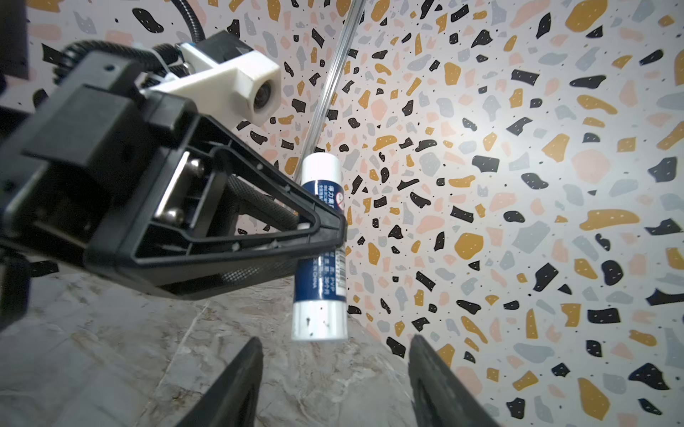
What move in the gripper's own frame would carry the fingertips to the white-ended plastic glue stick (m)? 0.006 to the left, 0.008 up, 0.011 forward
